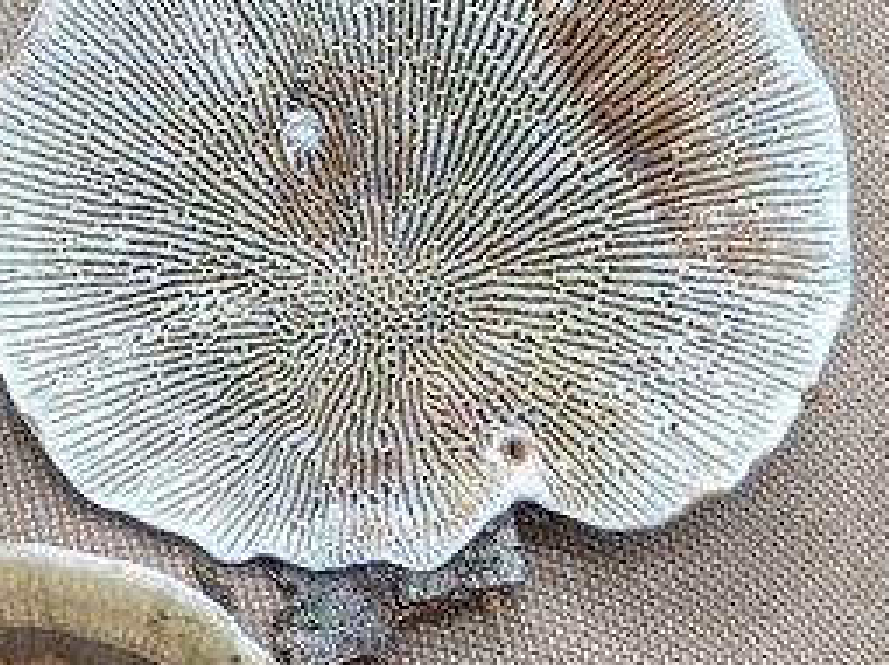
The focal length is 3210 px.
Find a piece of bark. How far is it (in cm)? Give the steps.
Pixel: (383, 600)
Edge pixels: (274, 642), (523, 551)
Apparent size = sqrt((523 - 274)^2 + (642 - 551)^2) = 265 px
True size ≈ 2.2 cm
Depth = focal length * true size / apparent size = 3210 * 2.2 / 265 = 26.6 cm
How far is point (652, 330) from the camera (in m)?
0.259
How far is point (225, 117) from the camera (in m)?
0.258
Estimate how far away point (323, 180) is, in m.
0.257
